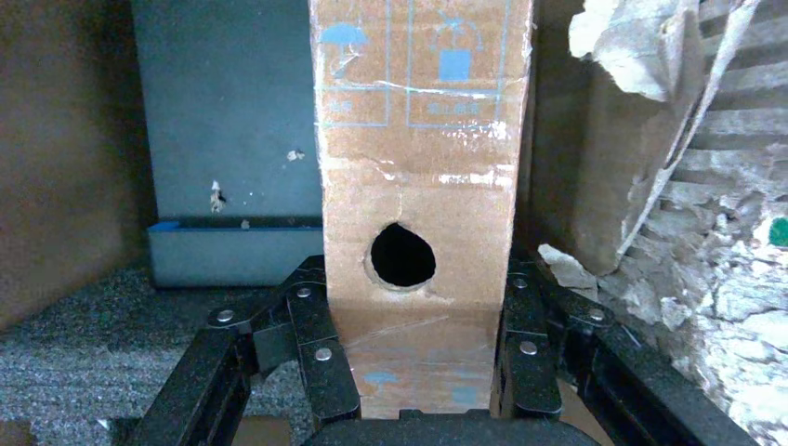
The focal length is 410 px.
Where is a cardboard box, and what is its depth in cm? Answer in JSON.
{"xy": [422, 167], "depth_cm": 10.0}
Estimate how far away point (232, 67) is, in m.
0.292
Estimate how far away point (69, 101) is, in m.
0.254
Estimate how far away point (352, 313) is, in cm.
11.5
